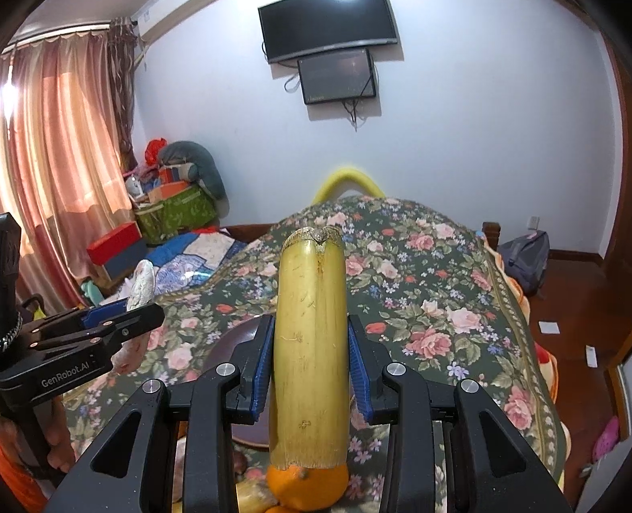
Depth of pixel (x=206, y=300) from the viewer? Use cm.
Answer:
~41.2 centimeters
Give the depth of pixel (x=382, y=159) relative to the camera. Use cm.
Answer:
~129.1 centimeters
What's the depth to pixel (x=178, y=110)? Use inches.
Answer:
~55.9 inches
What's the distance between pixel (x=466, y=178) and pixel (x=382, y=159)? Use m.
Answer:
~0.508 meters
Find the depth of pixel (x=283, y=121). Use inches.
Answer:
~52.0 inches
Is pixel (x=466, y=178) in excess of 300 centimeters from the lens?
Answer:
No
